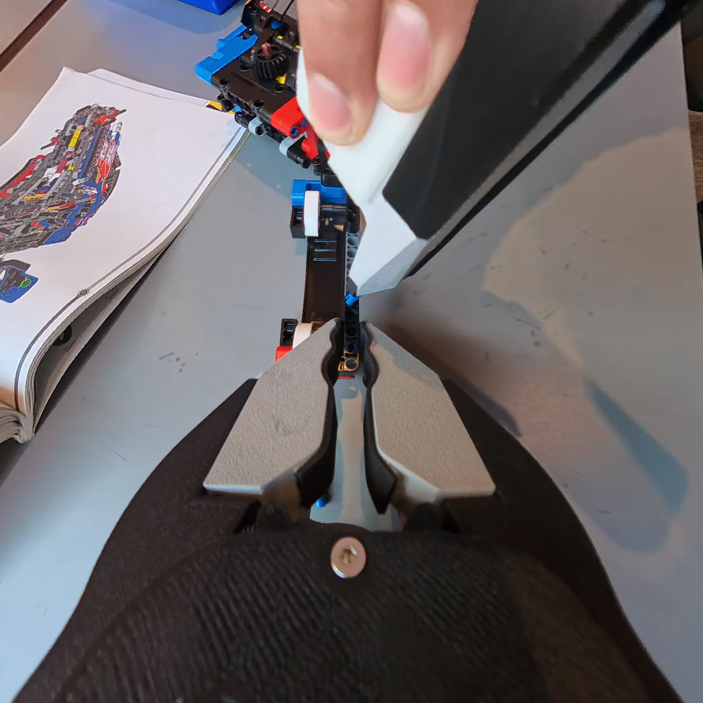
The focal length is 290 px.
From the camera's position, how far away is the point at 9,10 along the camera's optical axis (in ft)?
1.048

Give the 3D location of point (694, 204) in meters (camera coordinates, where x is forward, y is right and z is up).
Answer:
(0.177, 0.206, 0.088)

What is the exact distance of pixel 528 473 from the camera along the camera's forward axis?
6.7 centimetres

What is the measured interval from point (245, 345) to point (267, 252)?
0.213 feet

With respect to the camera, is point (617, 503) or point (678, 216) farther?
point (678, 216)

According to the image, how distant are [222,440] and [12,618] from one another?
17.1cm

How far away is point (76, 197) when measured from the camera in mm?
214

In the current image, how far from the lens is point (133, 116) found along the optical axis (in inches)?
9.58

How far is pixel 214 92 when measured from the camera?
0.248 m

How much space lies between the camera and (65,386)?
6.78 inches

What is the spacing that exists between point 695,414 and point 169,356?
27.5 cm

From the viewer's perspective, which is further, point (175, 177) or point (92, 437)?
point (175, 177)

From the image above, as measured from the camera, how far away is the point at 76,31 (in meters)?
0.295

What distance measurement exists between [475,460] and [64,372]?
0.216 m

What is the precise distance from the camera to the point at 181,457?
0.071 meters

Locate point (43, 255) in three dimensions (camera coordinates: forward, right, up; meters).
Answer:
(0.183, -0.191, 0.059)

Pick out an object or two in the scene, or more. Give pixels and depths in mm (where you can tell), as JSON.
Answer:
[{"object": "open instruction booklet", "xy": [95, 213], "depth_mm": 207}, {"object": "blue pin", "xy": [350, 298]}, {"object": "model", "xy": [262, 76], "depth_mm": 171}]

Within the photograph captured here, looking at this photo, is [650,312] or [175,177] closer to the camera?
[650,312]
